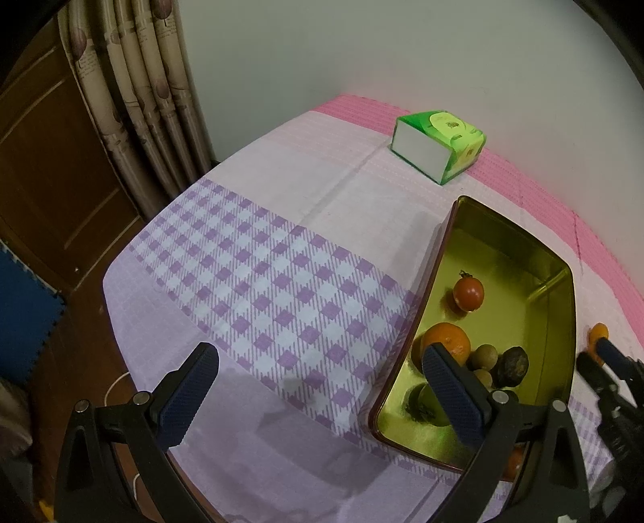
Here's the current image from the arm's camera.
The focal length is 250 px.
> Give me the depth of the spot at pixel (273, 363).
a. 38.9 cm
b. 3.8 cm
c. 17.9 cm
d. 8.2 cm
c
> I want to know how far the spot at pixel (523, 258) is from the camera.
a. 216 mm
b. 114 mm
a
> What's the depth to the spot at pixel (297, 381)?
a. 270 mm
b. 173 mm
b
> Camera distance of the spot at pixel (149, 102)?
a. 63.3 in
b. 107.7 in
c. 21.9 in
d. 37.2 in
c
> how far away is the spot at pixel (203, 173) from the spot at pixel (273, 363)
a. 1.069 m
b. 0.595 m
a
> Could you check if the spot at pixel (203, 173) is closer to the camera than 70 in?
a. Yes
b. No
a
